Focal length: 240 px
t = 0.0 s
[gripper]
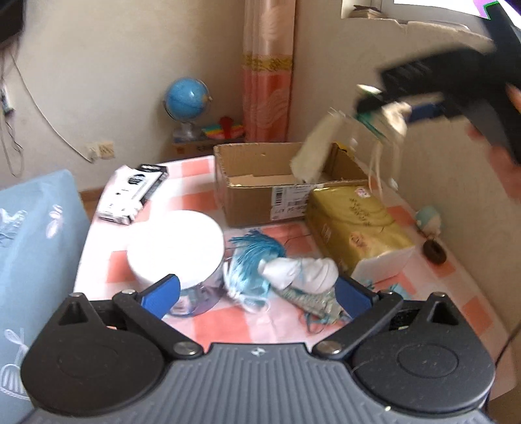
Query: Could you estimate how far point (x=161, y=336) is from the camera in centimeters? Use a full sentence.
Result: The distance from the camera to point (x=161, y=336) is 6.4 centimeters.
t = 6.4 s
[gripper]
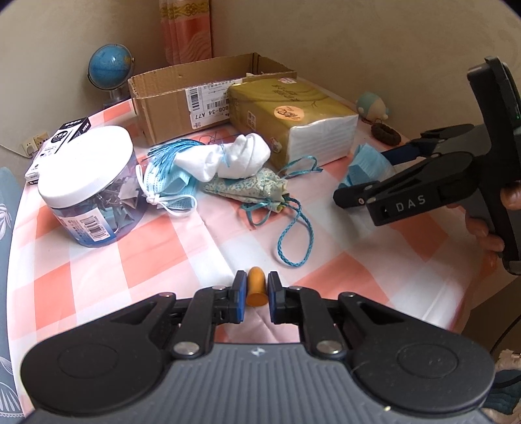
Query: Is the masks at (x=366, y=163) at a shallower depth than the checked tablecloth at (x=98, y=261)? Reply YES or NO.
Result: NO.
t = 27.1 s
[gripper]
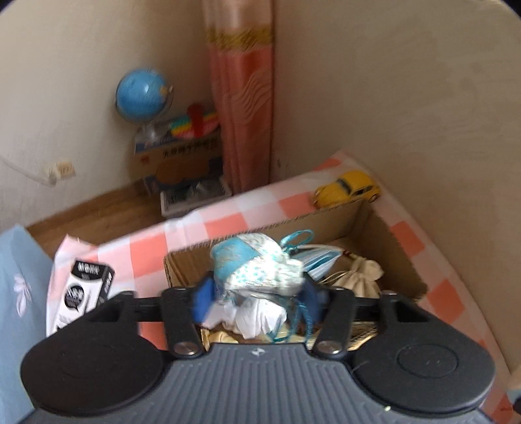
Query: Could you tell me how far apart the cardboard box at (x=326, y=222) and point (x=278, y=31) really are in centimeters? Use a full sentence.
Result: Going straight from the cardboard box at (x=326, y=222) to point (x=278, y=31) covers 55.1 centimeters.
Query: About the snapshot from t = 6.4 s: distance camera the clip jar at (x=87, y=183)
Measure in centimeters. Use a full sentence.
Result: In camera coordinates, the clip jar at (x=87, y=183) has a depth of 14.4 centimeters.
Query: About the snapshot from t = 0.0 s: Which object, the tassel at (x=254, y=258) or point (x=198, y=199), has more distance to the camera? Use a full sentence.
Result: Measured from the camera, the farther of the tassel at (x=254, y=258) and point (x=198, y=199) is point (x=198, y=199).
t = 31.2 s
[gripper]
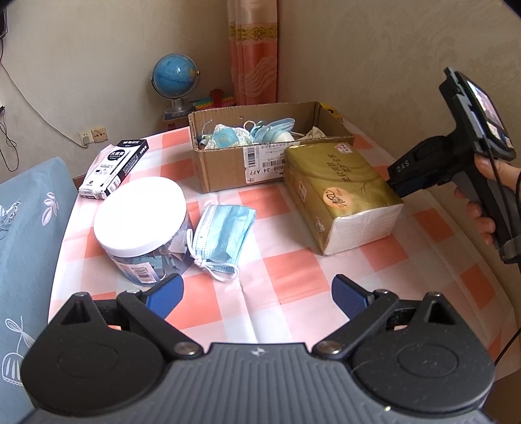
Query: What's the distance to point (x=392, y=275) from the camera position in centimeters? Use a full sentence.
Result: Measured from the camera, point (x=392, y=275) is 23.3 centimeters away.
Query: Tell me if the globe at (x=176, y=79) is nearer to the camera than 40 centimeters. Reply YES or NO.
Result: NO.
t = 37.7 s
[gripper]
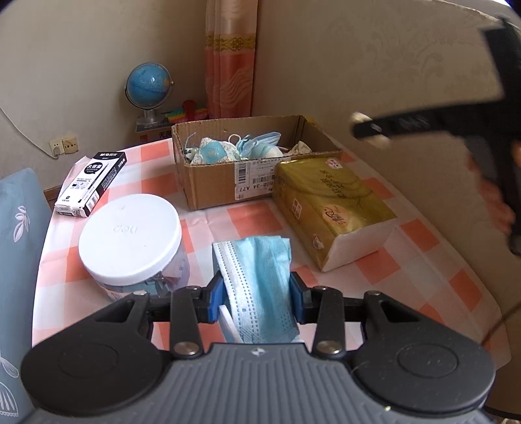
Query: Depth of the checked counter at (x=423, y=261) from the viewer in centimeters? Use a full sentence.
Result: In camera coordinates, the checked counter at (x=423, y=261) has a depth of 26.9 centimeters.
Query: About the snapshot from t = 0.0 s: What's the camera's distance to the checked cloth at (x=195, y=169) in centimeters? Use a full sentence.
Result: The estimated depth of the checked cloth at (x=195, y=169) from the camera is 46.6 centimeters.
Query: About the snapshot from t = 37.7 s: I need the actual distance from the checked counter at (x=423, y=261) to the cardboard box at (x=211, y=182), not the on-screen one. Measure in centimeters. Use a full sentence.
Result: The real-world distance between the checked counter at (x=423, y=261) and the cardboard box at (x=211, y=182) is approximately 29.6 centimeters.
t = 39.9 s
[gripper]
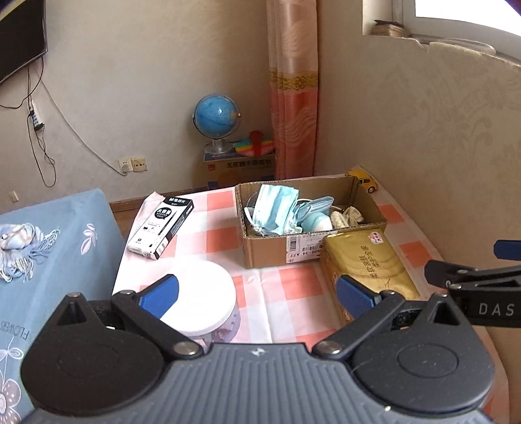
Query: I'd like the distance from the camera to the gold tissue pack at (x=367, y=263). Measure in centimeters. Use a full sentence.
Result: The gold tissue pack at (x=367, y=263) lies at roughly 28.5 centimeters from the camera.
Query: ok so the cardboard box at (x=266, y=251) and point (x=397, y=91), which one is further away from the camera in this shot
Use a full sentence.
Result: When the cardboard box at (x=266, y=251) and point (x=397, y=91) are compared by camera distance, the farther is point (x=397, y=91).
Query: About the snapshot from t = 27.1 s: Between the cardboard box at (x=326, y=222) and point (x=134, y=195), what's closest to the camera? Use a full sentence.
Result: Of the two, the cardboard box at (x=326, y=222) and point (x=134, y=195), the one nearest the camera is the cardboard box at (x=326, y=222).
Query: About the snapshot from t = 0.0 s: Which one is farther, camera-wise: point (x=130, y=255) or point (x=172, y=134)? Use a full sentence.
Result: Of point (x=130, y=255) and point (x=172, y=134), the one sitting further away is point (x=172, y=134).
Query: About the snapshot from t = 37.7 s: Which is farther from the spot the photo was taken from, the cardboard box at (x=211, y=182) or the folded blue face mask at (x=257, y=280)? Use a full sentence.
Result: Checking the cardboard box at (x=211, y=182) against the folded blue face mask at (x=257, y=280), the farther from the camera turns out to be the cardboard box.
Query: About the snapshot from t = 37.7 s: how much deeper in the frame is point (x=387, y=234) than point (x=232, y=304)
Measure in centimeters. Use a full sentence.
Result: The camera's distance to point (x=387, y=234) is greater than its distance to point (x=232, y=304) by 13.7 centimeters.
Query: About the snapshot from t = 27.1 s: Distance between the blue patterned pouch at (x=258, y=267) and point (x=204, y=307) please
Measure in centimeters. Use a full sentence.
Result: As the crow flies, the blue patterned pouch at (x=258, y=267) to point (x=204, y=307) is 3.7 centimeters.
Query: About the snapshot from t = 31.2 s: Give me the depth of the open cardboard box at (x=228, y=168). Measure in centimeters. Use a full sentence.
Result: Judging by eye, the open cardboard box at (x=228, y=168) is 30.3 centimeters from the camera.
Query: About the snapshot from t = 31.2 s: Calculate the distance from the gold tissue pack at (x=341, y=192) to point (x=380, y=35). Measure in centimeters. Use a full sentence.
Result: Going straight from the gold tissue pack at (x=341, y=192) to point (x=380, y=35) covers 36.5 centimeters.
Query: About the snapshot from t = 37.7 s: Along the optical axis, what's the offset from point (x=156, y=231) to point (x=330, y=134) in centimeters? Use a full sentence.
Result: The extra depth of point (x=330, y=134) over point (x=156, y=231) is 34.2 centimeters.
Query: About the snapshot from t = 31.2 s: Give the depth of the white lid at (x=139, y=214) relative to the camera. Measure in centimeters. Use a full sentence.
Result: The distance from the camera to the white lid at (x=139, y=214) is 20.7 centimeters.
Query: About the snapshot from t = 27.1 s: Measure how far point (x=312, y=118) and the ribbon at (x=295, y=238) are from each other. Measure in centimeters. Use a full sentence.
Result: As the crow flies, point (x=312, y=118) to the ribbon at (x=295, y=238) is 38.1 centimeters.
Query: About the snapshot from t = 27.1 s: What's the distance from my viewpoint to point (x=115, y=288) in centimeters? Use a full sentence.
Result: Point (x=115, y=288) has a depth from the camera of 26.5 centimeters.
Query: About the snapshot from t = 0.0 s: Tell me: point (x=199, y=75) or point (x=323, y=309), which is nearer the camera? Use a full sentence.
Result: Comparing how far point (x=199, y=75) and point (x=323, y=309) are from the camera, the nearer is point (x=323, y=309).
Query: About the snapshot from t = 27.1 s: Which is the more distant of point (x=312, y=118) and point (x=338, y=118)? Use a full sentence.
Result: Between point (x=312, y=118) and point (x=338, y=118), the object deeper in the scene is point (x=312, y=118).
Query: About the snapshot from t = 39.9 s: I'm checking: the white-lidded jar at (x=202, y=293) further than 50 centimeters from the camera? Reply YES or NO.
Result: NO.
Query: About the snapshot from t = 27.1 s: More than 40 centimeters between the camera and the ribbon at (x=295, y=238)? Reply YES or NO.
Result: NO.
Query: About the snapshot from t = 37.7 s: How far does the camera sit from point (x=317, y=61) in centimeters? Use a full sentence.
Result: Point (x=317, y=61) has a depth from the camera of 49.1 centimeters.
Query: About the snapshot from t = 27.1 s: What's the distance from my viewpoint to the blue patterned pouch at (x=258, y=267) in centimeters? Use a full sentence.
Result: The distance from the camera to the blue patterned pouch at (x=258, y=267) is 13.1 centimeters.
